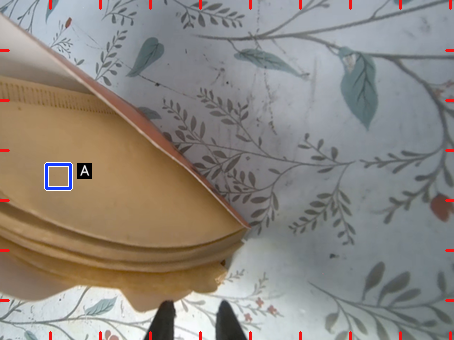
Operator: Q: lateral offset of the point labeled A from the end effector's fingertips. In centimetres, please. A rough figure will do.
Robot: 5 centimeters to the left
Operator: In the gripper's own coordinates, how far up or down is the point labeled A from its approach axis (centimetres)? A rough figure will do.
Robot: 5 centimeters up
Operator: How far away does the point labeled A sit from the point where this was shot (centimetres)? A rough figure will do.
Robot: approximately 9 centimeters
